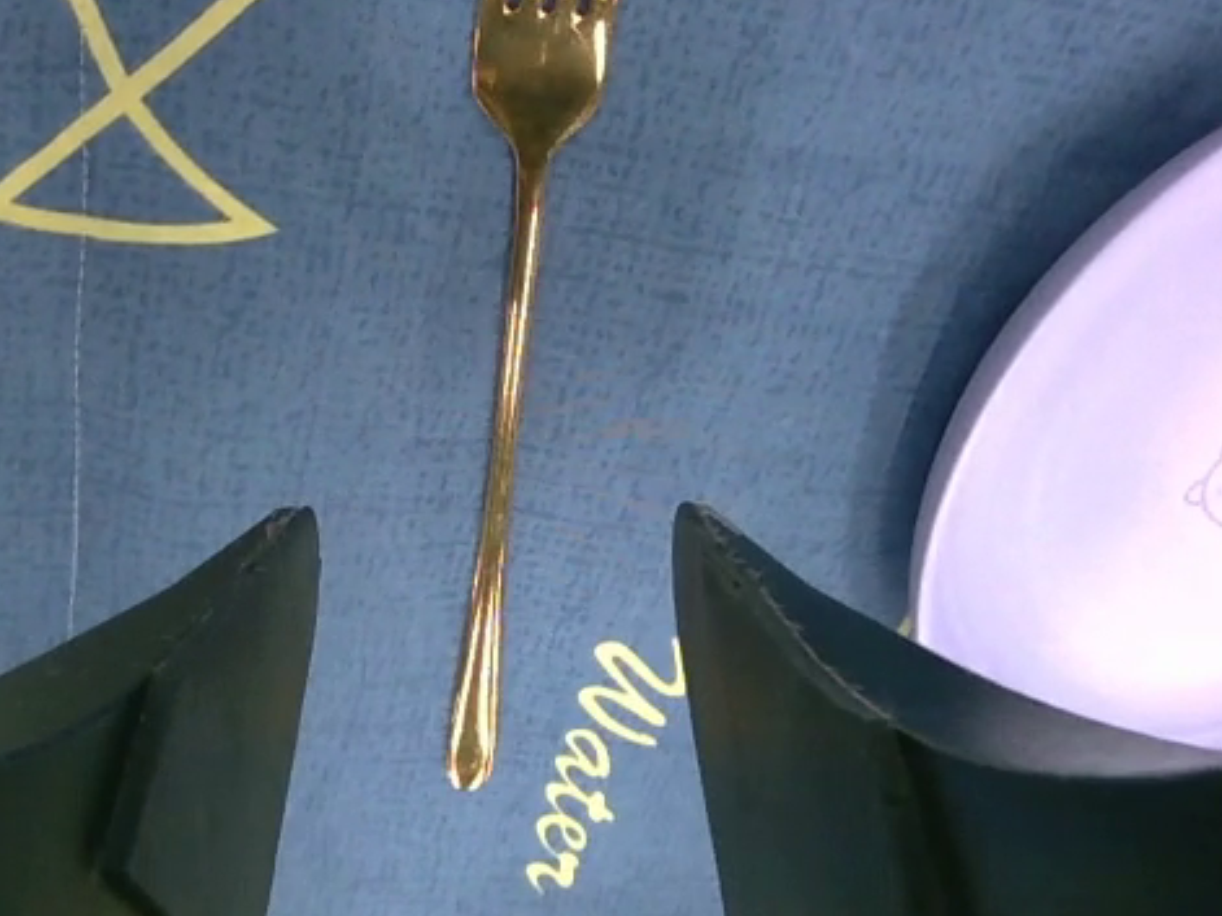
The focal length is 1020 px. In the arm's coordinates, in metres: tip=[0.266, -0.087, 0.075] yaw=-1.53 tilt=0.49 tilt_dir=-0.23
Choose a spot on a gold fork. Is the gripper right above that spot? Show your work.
Gold fork: at (543, 45)
Where the gripper would land: (456, 387)
Gap right in the picture ≈ 0.017 m
Gap up in the picture ≈ 0.064 m
Picture right, in the arm's axes = (cos(yaw), sin(yaw)) = (cos(-1.53), sin(-1.53)) = (0.041, -0.999)
Picture up, in the arm's axes = (-sin(yaw), cos(yaw)) = (0.999, 0.041)
Move = gap right × picture right + gap up × picture up = 0.017 × (0.041, -0.999) + 0.064 × (0.999, 0.041) = (0.065, -0.014) m
New position = tip + move = (0.266, -0.087) + (0.065, -0.014) = (0.331, -0.101) m
Distance to move = √(0.065² + (-0.014)²) = 0.066 m
Lined up (within 0.02 m)? 0.066 ≥ 0.02, so no
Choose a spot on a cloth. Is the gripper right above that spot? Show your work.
Cloth: at (935, 9)
Where the gripper would land: (456, 387)
Gap right in the picture ≈ 0.086 m
Gap up in the picture ≈ 0.070 m
Picture right, in the arm's axes = (cos(yaw), sin(yaw)) = (cos(-1.53), sin(-1.53)) = (0.041, -0.999)
Picture up, in the arm's axes = (-sin(yaw), cos(yaw)) = (0.999, 0.041)
Move = gap right × picture right + gap up × picture up = 0.086 × (0.041, -0.999) + 0.070 × (0.999, 0.041) = (0.073, -0.083) m
New position = tip + move = (0.266, -0.087) + (0.073, -0.083) = (0.339, -0.170) m
Distance to move = √(0.073² + (-0.083)²) = 0.111 m
Lined up (within 0.02 m)? 0.111 ≥ 0.02, so no
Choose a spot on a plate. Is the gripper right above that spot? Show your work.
Plate: at (1109, 533)
Where the gripper would land: (456, 387)
Gap right in the picture ≈ 0.150 m
Gap up in the picture ≈ -0.044 m
Picture right, in the arm's axes = (cos(yaw), sin(yaw)) = (cos(-1.53), sin(-1.53)) = (0.041, -0.999)
Picture up, in the arm's axes = (-sin(yaw), cos(yaw)) = (0.999, 0.041)
Move = gap right × picture right + gap up × picture up = 0.150 × (0.041, -0.999) + (-0.044) × (0.999, 0.041) = (-0.038, -0.152) m
New position = tip + move = (0.266, -0.087) + (-0.038, -0.152) = (0.228, -0.239) m
Distance to move = √((-0.038)² + (-0.152)²) = 0.157 m
Lined up (within 0.02 m)? 0.157 ≥ 0.02, so no
